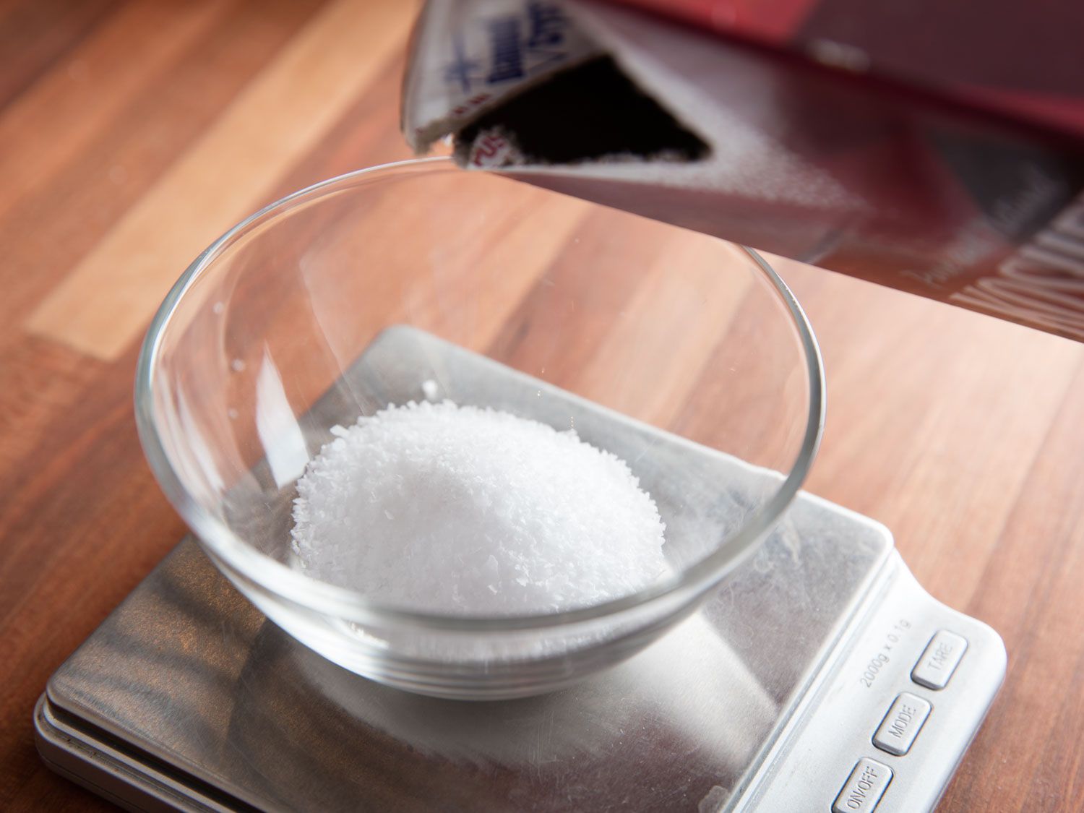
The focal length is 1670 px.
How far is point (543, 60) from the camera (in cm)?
23.2
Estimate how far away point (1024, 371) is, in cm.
37.6
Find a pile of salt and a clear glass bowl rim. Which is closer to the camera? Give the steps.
Pile of salt: at (475, 515), depth ≈ 29.5 cm
Clear glass bowl rim: at (400, 617), depth ≈ 24.9 cm
Comparison: 24.9 < 29.5
Closer to the camera: clear glass bowl rim
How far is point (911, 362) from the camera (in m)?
0.378
